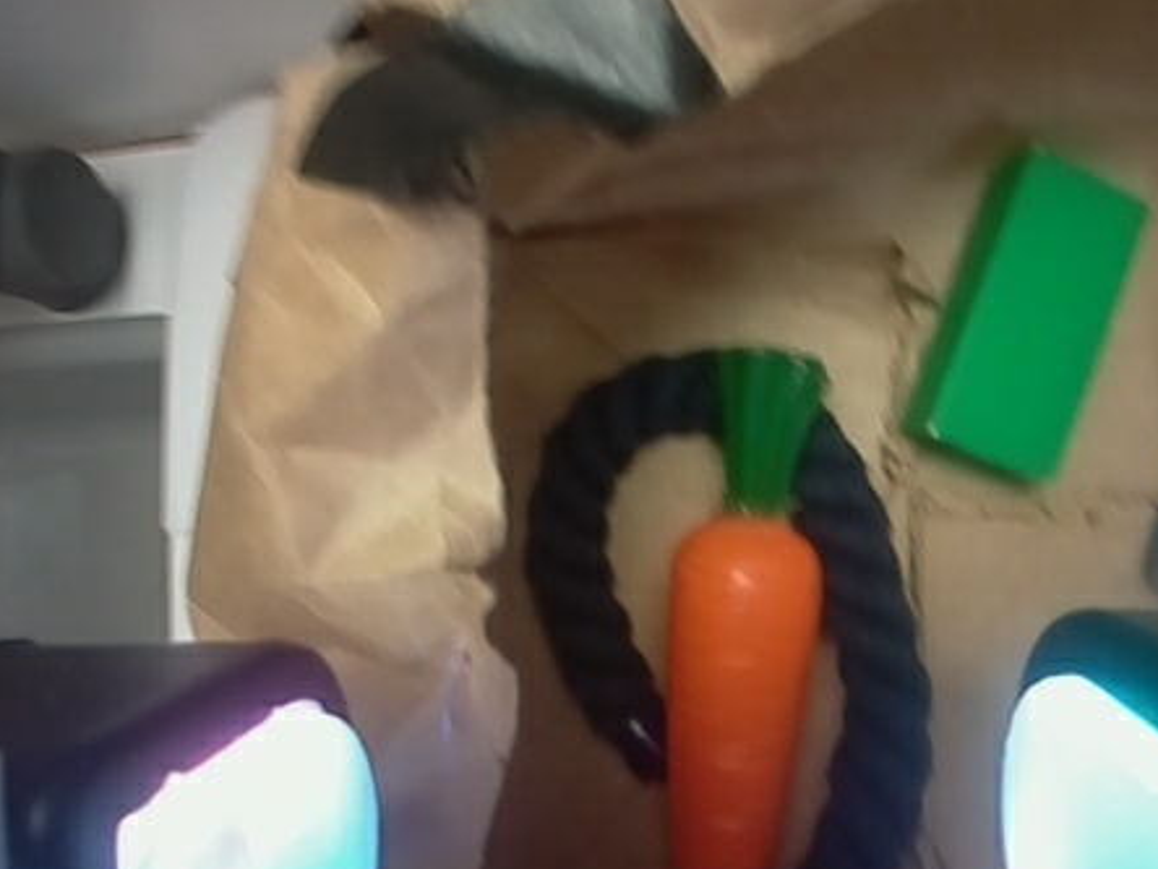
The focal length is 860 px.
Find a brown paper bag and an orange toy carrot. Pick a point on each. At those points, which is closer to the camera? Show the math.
Brown paper bag: at (369, 437), depth ~ 8.5 cm
Orange toy carrot: at (742, 661), depth ~ 15.3 cm
Comparison: 8.5 < 15.3
Closer: brown paper bag
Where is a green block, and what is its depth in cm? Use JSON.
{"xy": [1031, 309], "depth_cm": 16.5}
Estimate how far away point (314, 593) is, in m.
0.085
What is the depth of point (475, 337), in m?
0.085
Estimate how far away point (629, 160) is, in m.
0.180
